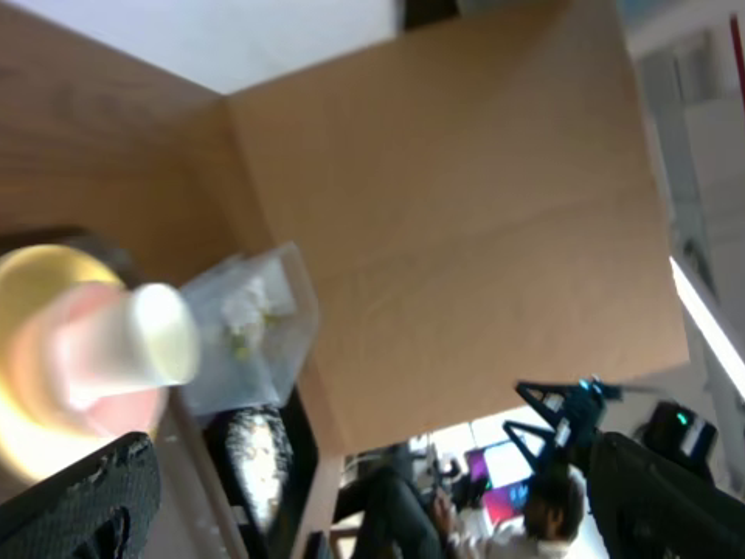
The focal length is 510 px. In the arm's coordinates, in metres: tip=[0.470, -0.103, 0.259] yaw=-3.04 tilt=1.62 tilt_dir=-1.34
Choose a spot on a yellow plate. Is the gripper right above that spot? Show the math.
Yellow plate: pixel (20, 281)
Spot straight below the gripper: left of the picture
Gap right in the picture ≈ -0.033 m (measured in the arm's xy plane; from this camera angle, the point appears right of the landing spot)
Gap up in the picture ≈ 0.256 m
Picture right, in the arm's axes = (cos(yaw), sin(yaw)) = (cos(-3.04), sin(-3.04)) = (-0.995, -0.101)
Picture up, in the arm's axes = (-sin(yaw), cos(yaw)) = (0.101, -0.995)
Move = gap right * picture right + gap up * picture up = -0.033 * (-0.995, -0.101) + 0.256 * (0.101, -0.995) = (0.059, -0.251) m
Target = tip + move = (0.470, -0.103) + (0.059, -0.251) = (0.529, -0.354) m
Length of the move = sqrt(0.059^2 + (-0.251)^2) = 0.258 m
Lined up (within 0.02 m)? 0.258 >= 0.02, so no
